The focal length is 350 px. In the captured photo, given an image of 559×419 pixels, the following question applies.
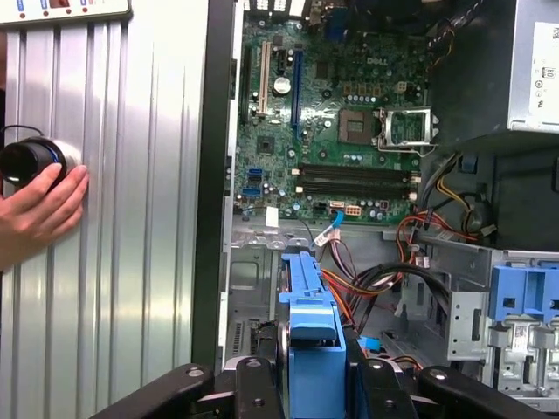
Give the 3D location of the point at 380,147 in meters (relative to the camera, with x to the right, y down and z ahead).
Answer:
(0.128, -0.083, 0.437)

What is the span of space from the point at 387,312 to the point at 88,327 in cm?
38.8

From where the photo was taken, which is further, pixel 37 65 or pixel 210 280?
pixel 37 65

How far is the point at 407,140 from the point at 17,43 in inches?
19.68

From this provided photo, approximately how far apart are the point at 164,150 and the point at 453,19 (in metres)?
0.374

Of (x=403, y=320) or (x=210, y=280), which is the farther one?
(x=403, y=320)

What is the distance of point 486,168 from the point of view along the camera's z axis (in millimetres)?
462

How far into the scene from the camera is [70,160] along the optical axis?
42.4 cm

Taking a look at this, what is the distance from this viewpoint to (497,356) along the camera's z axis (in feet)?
0.999

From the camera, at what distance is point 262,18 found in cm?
42.2

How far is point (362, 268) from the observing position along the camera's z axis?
455 mm

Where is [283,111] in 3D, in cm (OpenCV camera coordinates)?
(0.5, -12.7, 42.9)

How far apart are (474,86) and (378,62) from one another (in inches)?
5.07

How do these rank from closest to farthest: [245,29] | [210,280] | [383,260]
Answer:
[210,280], [245,29], [383,260]

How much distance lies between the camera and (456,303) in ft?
0.980

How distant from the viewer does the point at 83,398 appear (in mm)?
437

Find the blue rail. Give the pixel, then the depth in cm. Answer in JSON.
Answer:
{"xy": [309, 322], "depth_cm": 12.9}

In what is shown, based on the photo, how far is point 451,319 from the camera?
0.299 meters
